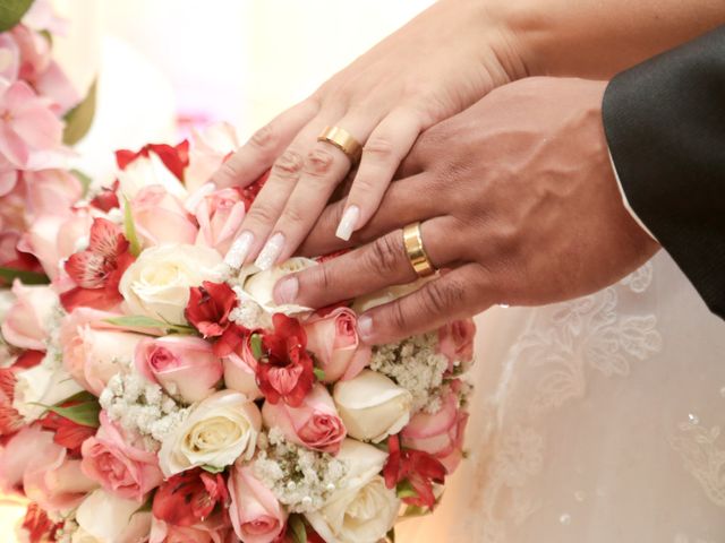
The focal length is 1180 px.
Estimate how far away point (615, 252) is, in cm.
48.2
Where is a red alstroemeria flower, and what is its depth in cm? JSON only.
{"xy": [97, 268], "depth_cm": 52.2}
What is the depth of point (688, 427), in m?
0.53
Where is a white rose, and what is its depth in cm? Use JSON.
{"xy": [168, 279], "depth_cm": 50.0}
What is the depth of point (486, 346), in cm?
62.4
